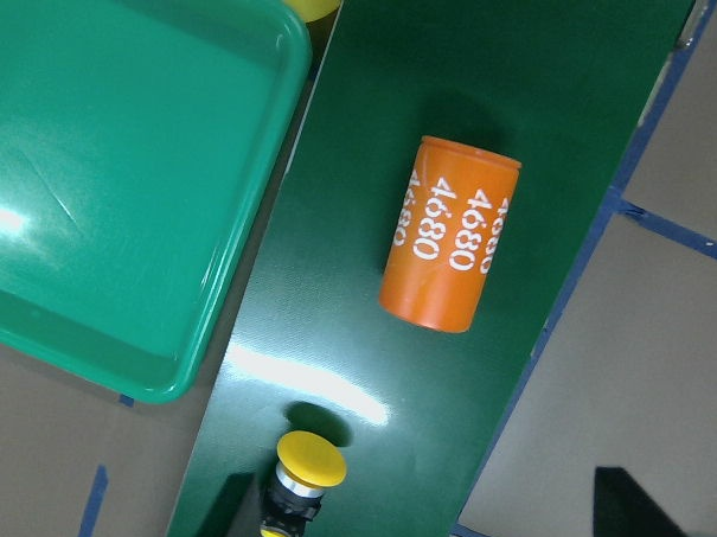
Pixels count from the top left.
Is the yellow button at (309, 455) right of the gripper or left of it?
left

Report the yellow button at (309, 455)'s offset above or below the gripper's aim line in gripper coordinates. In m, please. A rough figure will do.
down 0.05 metres

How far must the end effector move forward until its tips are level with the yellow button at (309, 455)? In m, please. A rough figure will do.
about 0.12 metres

